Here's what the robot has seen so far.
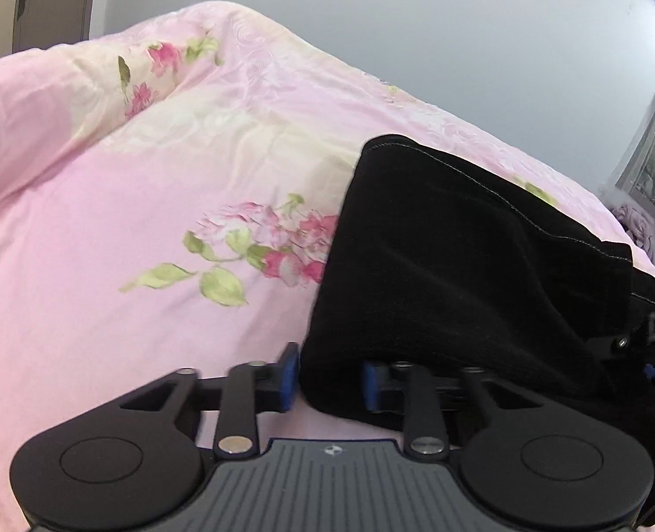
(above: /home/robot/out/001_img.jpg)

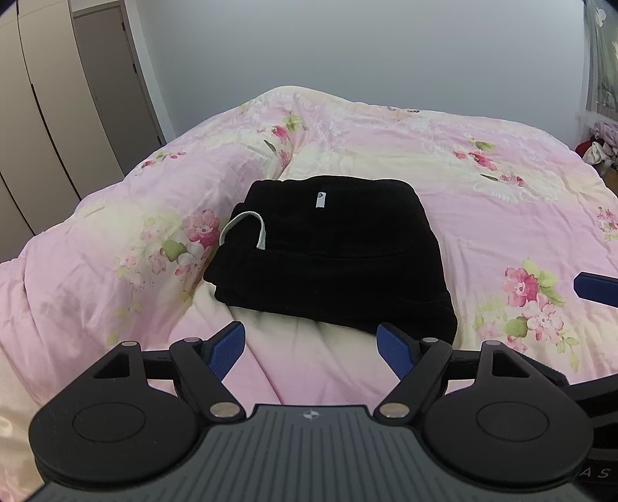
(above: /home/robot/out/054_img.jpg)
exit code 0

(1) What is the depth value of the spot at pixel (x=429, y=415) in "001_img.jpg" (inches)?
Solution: The depth of the spot at pixel (x=429, y=415) in "001_img.jpg" is 2.9 inches.
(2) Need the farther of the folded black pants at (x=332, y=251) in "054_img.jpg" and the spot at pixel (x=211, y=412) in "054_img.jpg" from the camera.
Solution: Of the two, the folded black pants at (x=332, y=251) in "054_img.jpg" and the spot at pixel (x=211, y=412) in "054_img.jpg", the farther is the folded black pants at (x=332, y=251) in "054_img.jpg".
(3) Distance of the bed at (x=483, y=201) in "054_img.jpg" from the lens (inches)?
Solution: The bed at (x=483, y=201) in "054_img.jpg" sits 19.9 inches from the camera.
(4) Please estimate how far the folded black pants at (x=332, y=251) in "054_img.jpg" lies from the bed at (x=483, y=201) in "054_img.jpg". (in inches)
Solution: The 3D distance between the folded black pants at (x=332, y=251) in "054_img.jpg" and the bed at (x=483, y=201) in "054_img.jpg" comes to 14.3 inches.
